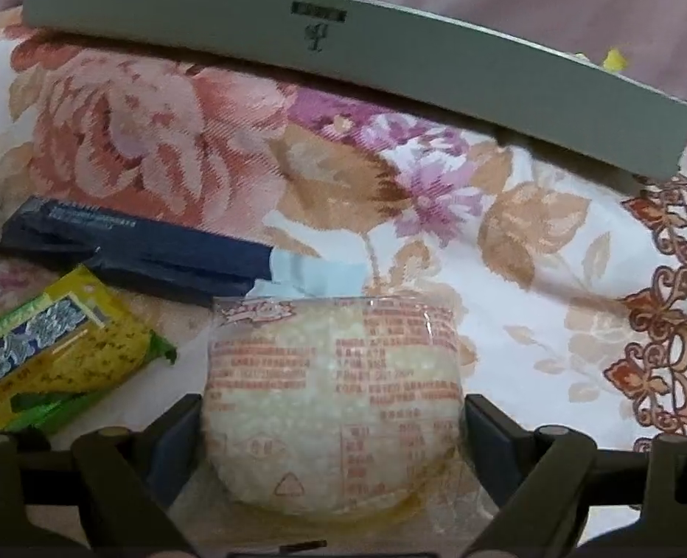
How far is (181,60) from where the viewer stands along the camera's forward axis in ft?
0.794

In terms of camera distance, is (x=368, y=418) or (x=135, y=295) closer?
(x=368, y=418)

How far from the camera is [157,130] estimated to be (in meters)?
0.236

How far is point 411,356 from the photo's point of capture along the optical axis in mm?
132

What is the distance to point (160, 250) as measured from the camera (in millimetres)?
208

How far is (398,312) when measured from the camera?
0.470 feet

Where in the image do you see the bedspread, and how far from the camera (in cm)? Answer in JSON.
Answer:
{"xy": [587, 279], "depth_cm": 20.6}

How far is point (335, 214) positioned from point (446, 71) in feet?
0.248

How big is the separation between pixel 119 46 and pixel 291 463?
0.763 ft

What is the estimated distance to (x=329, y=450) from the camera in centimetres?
11.7

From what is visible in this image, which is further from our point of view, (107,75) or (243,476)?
(107,75)

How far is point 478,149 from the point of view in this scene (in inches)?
8.54

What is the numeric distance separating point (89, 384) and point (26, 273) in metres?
0.074

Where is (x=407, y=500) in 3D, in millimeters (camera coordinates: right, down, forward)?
(14, 49, 115)

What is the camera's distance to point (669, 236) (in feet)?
0.667

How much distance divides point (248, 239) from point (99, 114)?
104mm

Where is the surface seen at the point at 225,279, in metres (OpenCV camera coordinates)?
(-0.044, 0.000, 0.202)

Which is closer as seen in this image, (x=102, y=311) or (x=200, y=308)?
(x=102, y=311)
